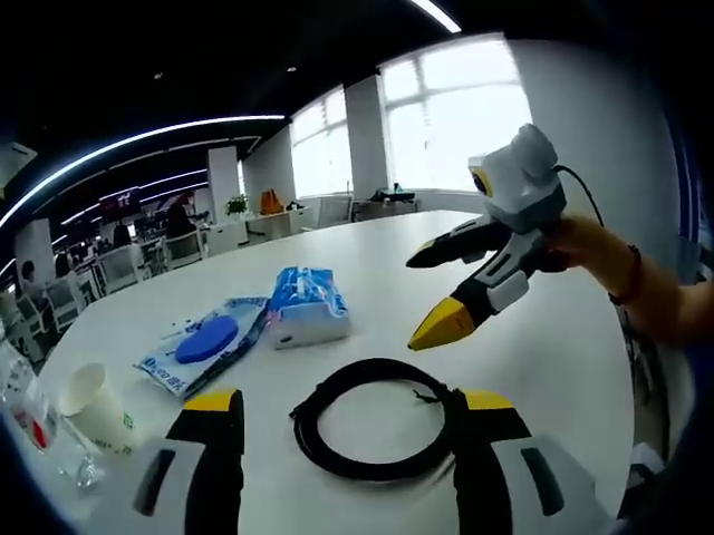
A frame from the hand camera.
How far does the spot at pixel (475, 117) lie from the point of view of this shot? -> 1.57 metres
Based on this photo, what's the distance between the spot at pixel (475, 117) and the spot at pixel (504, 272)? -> 2.34 metres
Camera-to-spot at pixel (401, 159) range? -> 2.46 metres
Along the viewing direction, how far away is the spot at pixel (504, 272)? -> 0.14 metres
